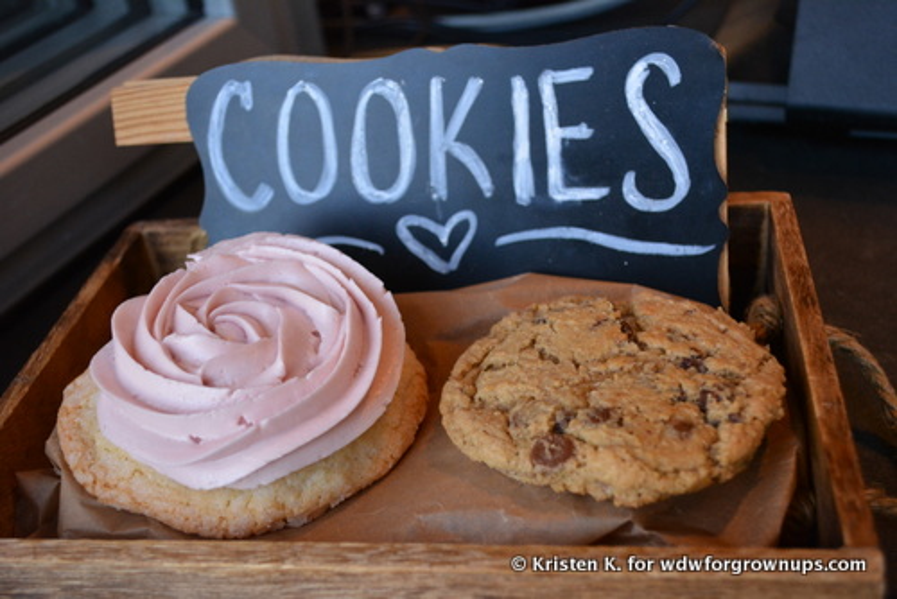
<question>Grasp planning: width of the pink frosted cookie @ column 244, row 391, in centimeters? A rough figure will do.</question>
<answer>From the image, the width of the pink frosted cookie @ column 244, row 391 is estimated at 10 centimeters.</answer>
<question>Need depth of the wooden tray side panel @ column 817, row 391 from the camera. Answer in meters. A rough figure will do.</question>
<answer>Along the camera's viewing axis, the wooden tray side panel @ column 817, row 391 is 0.34 meters out.</answer>
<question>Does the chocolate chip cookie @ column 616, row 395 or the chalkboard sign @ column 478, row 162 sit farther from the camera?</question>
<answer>Comparing the chalkboard sign @ column 478, row 162 and the chocolate chip cookie @ column 616, row 395, the more distant object is the chalkboard sign.</answer>
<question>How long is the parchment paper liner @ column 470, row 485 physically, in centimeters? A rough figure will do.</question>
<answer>The object referred to as the parchment paper liner @ column 470, row 485 is roughly 21 centimeters long.</answer>
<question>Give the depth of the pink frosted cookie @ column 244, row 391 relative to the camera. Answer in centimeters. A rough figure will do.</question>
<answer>The z-distance from the camera to the pink frosted cookie @ column 244, row 391 is 35 centimeters.</answer>
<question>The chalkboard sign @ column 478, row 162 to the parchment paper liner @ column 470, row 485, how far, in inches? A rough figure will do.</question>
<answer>Between the chalkboard sign @ column 478, row 162 and the parchment paper liner @ column 470, row 485, the distance is 4 inches.</answer>
